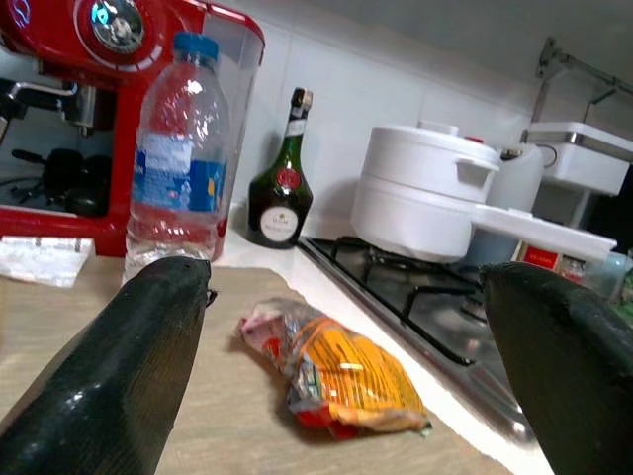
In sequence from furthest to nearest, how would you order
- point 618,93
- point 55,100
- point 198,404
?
point 618,93 → point 55,100 → point 198,404

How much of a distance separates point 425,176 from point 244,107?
255 millimetres

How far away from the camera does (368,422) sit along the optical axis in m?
0.221

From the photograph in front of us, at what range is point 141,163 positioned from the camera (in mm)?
263

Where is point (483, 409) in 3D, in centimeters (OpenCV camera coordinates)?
(13.0, 13.8, 30.9)

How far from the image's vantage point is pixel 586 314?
0.221ft

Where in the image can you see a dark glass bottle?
(279,182)

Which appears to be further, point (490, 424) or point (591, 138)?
point (591, 138)

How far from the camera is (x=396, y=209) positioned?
55.3cm

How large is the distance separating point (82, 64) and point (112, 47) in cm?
3.3

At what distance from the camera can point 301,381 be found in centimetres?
22.9

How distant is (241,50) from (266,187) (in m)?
0.214

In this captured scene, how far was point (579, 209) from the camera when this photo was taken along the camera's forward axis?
1043 millimetres

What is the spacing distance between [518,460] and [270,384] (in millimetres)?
176

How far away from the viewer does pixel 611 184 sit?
2.918 feet

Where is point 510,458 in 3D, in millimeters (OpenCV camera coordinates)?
(132, 153, 269)

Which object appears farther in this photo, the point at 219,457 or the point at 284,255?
the point at 284,255

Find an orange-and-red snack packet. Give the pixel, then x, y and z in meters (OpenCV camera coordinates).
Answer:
(336,371), at (0.012, 0.081, 0.231)

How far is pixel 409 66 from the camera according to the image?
0.784 meters
